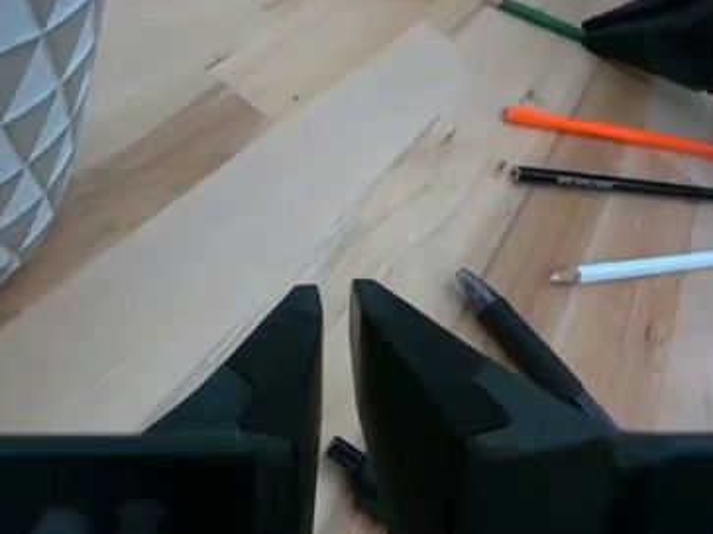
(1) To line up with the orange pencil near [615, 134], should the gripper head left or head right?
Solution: right
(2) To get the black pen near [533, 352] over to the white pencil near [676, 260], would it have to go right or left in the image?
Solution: right
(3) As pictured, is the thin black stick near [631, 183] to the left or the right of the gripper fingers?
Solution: right
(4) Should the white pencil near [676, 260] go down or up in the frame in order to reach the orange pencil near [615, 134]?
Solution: up
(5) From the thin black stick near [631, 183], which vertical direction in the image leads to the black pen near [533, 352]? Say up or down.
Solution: down
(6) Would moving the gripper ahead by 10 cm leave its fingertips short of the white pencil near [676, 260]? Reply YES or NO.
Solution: YES
